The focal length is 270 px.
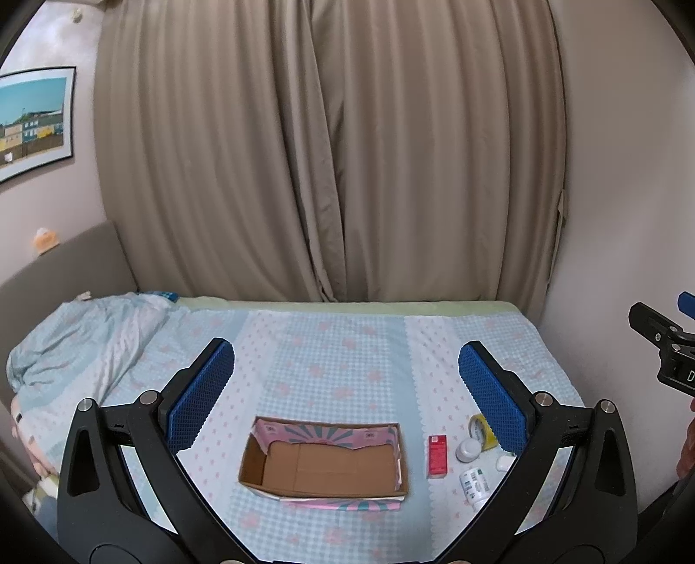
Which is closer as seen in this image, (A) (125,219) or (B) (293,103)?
(B) (293,103)

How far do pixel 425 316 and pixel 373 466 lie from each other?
0.660m

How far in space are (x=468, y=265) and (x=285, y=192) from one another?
73.9 centimetres

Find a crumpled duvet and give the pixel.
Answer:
(83,343)

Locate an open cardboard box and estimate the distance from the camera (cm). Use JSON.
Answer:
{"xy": [324, 462], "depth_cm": 48.5}

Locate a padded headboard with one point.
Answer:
[61,265]

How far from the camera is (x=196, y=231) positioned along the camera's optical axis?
1033 mm

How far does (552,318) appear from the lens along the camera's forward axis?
848mm

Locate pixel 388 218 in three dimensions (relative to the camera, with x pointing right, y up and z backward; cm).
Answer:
(14.8, 18.4, -94.0)

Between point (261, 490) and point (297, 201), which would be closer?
point (261, 490)

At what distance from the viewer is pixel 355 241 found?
3.313ft

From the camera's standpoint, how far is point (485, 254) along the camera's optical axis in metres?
0.927

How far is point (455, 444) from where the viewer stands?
505 mm

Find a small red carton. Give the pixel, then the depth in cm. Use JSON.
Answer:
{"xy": [437, 456], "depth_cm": 46.2}

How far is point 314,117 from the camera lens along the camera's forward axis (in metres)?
0.805

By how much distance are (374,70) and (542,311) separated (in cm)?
117.2

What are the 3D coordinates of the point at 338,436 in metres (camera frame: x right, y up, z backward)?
(-0.021, -0.365, -0.500)

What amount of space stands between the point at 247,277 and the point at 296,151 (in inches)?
21.93

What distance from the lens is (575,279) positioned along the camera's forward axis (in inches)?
27.92

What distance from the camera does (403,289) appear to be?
102.2cm

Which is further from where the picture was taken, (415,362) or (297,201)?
(297,201)
